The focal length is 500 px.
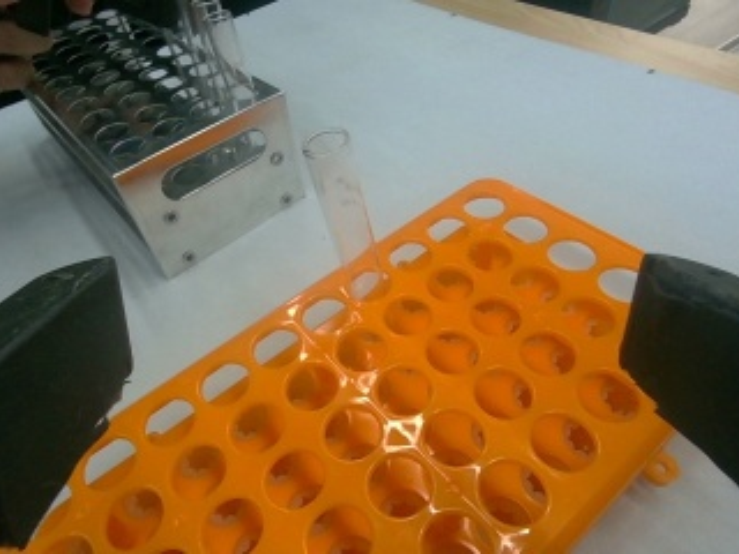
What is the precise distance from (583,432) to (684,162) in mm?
231

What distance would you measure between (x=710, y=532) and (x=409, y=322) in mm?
123

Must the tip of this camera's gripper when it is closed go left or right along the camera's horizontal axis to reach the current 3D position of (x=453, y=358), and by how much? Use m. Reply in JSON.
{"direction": "right", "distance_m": 0.028}

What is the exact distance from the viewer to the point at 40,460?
0.207 ft

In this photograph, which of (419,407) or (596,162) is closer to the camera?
(419,407)

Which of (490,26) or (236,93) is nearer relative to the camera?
(236,93)

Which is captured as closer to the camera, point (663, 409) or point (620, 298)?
point (663, 409)

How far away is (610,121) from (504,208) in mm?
178

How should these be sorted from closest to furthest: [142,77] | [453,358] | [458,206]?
[453,358] < [458,206] < [142,77]

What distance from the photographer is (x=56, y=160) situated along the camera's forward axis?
38.3cm

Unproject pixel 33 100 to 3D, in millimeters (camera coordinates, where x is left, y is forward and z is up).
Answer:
(239, 341, 126)

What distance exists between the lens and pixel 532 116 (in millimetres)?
362

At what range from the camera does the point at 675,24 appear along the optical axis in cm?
191.6

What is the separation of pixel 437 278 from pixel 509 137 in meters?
0.185

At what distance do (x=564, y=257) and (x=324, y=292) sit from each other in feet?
0.333

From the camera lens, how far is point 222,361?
0.183 meters

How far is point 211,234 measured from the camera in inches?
11.26

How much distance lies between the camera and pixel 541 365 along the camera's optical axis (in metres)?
0.175

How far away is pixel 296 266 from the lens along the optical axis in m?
0.281

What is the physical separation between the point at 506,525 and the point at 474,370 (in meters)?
0.049

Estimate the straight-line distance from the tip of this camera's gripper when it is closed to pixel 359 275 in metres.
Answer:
0.092

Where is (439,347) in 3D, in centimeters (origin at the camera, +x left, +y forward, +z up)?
(-2.5, 18.1, -2.5)

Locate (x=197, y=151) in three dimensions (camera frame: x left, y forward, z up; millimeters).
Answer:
(89, 253, 65)

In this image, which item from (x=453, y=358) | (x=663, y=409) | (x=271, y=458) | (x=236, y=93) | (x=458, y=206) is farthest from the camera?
(x=236, y=93)

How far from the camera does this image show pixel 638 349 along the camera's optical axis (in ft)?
0.282

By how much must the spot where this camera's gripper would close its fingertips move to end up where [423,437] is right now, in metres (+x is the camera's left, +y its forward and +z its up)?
(-0.015, 0.045, -0.043)

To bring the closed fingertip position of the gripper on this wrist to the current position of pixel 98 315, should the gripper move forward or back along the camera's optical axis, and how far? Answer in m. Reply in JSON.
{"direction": "back", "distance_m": 0.037}
